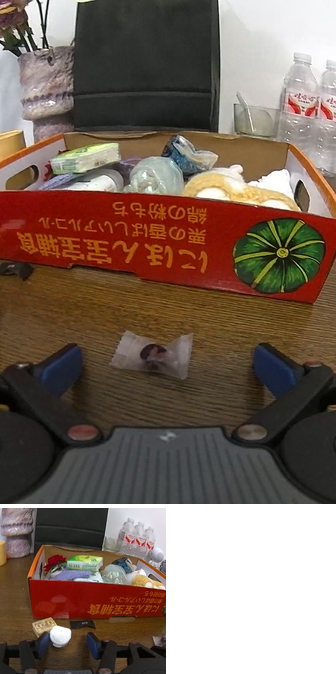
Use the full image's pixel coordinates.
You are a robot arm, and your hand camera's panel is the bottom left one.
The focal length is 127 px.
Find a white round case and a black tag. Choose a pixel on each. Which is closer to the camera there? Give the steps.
White round case: pixel (60, 636), depth ≈ 15.0 cm
Black tag: pixel (82, 624), depth ≈ 19.2 cm
Compare the depths: 15.0 < 19.2
Closer to the camera: white round case
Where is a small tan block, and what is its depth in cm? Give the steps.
Pixel: (44, 626)
Opposite edges: (33, 631), (54, 620)
Size in pixels = √((54 − 33)² + (631 − 620)²) = 24 px
Real size ≈ 3.4 cm
Distance = focal length × real size / size in pixels = 127 × 3.4 / 24 = 18.0 cm
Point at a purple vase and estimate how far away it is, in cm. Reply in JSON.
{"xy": [16, 526], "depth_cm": 36.5}
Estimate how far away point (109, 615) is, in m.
0.207
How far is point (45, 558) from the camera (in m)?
0.354
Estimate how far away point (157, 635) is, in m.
0.188
